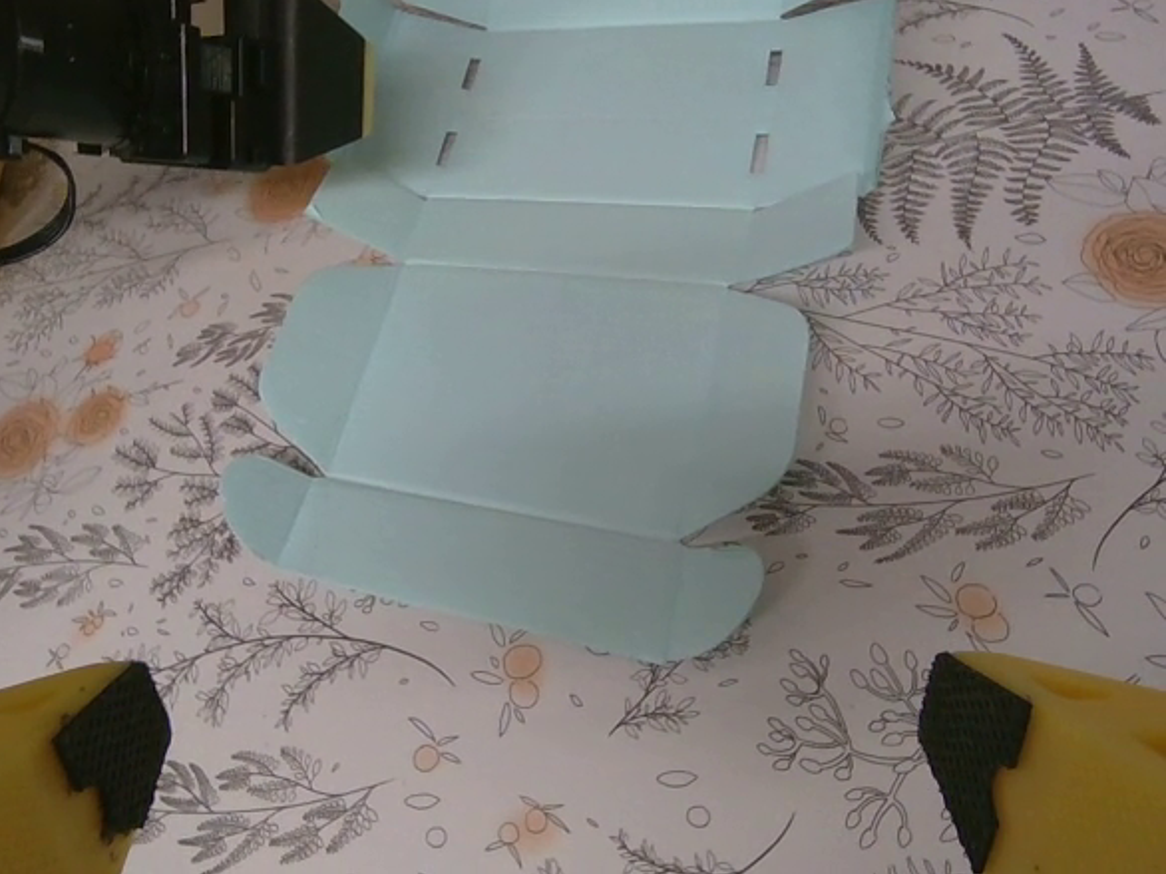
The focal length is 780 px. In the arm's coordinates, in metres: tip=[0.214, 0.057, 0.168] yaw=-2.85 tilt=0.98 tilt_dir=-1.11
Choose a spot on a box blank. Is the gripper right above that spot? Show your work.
Box blank: pixel (580, 301)
Going straight down, the gripper lands at: (681, 778)
Error right in the picture ≈ -0.021 m
Error up in the picture ≈ 0.174 m
Picture right, in the arm's axes = (cos(yaw), sin(yaw)) = (cos(-2.85), sin(-2.85)) = (-0.958, -0.287)
Picture up, in the arm's axes = (-sin(yaw), cos(yaw)) = (0.287, -0.958)
Move = error right × picture right + error up × picture up = -0.021 × (-0.958, -0.287) + 0.174 × (0.287, -0.958) = (0.070, -0.161) m
Target = tip + move = (0.214, 0.057) + (0.070, -0.161) = (0.284, -0.104) m
Distance to move = √(0.070² + (-0.161)²) = 0.176 m
Lined up (within 0.02 m)? 0.176 ≥ 0.02, so no
